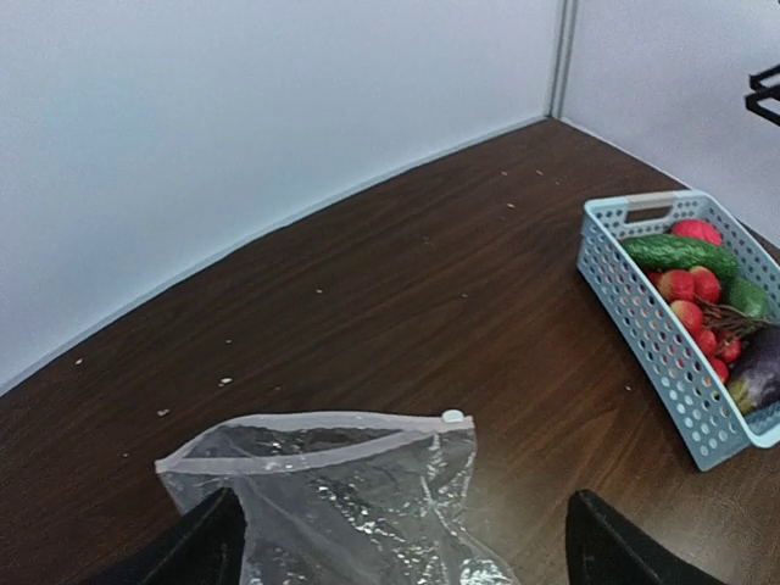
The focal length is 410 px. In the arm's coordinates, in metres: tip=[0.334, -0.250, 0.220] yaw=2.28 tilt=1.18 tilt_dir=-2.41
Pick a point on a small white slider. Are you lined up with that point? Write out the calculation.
Small white slider: at (452, 416)
Going straight down, the gripper lands at: (417, 582)
Gap right in the image: about 0.029 m
Gap up in the image: about 0.126 m
Image right, in the arm's axes = (cos(yaw), sin(yaw)) = (cos(2.28), sin(2.28)) = (-0.651, 0.759)
Image up, in the arm's axes = (-sin(yaw), cos(yaw)) = (-0.759, -0.651)
Move = gap right * image right + gap up * image up = 0.029 * (-0.651, 0.759) + 0.126 * (-0.759, -0.651) = (-0.115, -0.060) m
Target = tip + move = (0.334, -0.250) + (-0.115, -0.060) = (0.219, -0.310) m
Length of the move = sqrt((-0.115)^2 + (-0.060)^2) = 0.130 m
Lined up (within 0.02 m)? 0.130 >= 0.02, so no
